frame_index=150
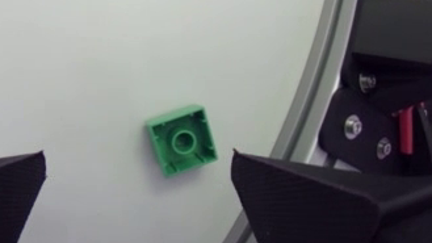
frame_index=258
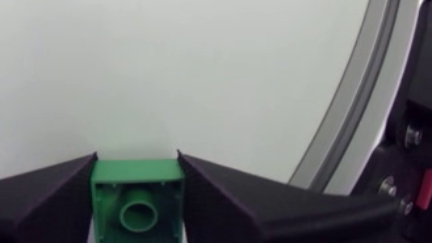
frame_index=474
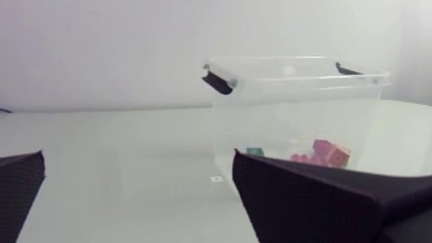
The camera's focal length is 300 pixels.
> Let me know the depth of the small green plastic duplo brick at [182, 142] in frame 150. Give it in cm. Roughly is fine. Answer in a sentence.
That's 17 cm.
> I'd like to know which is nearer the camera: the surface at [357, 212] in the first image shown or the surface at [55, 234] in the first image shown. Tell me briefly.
the surface at [357, 212] in the first image shown
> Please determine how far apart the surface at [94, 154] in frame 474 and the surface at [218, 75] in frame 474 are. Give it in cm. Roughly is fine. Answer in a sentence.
It's about 28 cm.
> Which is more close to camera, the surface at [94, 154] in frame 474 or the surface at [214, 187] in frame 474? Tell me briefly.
the surface at [214, 187] in frame 474
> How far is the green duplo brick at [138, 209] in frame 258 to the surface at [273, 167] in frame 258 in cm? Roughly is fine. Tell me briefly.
~7 cm
